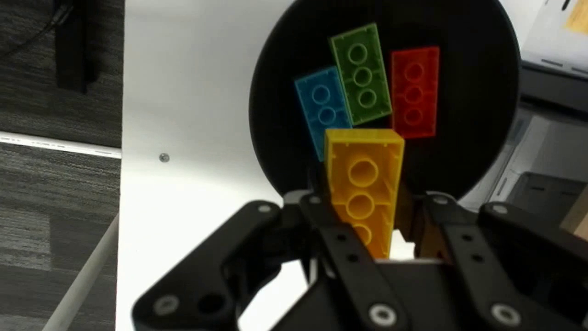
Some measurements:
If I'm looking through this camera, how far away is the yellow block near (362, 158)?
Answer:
14.9 centimetres
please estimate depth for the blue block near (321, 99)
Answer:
22.8 centimetres
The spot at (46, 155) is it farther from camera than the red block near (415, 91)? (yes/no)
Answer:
yes
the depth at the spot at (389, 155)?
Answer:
15.1 centimetres
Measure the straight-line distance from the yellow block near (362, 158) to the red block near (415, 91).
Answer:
11.0 centimetres
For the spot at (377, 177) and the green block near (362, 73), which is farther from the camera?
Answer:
the green block near (362, 73)
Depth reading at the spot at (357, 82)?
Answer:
22.8 centimetres
